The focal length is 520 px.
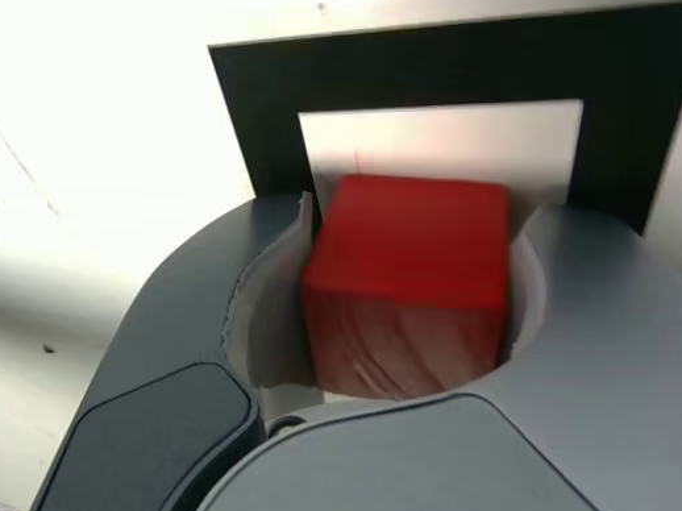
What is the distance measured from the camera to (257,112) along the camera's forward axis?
4.89 inches

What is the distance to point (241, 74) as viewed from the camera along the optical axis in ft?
0.385

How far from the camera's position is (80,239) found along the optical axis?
175 mm

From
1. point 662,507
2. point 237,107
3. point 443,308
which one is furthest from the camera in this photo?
point 237,107

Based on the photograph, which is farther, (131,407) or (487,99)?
(487,99)

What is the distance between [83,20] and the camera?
11.6cm

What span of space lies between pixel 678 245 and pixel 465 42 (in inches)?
2.81

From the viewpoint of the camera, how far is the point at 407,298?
0.330 ft

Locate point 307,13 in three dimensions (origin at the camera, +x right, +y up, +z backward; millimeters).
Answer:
(-7, 50, -105)

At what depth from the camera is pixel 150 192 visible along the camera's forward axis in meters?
0.151

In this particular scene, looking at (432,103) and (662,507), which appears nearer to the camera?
(662,507)

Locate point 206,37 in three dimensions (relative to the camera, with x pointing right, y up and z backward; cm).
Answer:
(-3.0, 4.9, -11.3)

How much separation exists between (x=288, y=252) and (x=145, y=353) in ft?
0.117

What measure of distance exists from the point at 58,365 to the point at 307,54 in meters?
0.221

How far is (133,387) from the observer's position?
7.3 centimetres

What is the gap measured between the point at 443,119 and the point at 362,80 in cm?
2.0

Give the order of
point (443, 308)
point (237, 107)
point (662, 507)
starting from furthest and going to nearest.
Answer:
point (237, 107)
point (443, 308)
point (662, 507)

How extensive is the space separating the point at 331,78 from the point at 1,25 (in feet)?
0.278

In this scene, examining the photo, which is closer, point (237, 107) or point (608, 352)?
point (608, 352)

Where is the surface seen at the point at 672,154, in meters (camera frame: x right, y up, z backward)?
(0.069, 0.021, -0.110)

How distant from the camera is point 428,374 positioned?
0.109 metres

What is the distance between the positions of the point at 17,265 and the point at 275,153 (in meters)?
0.133

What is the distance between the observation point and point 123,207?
0.158 metres
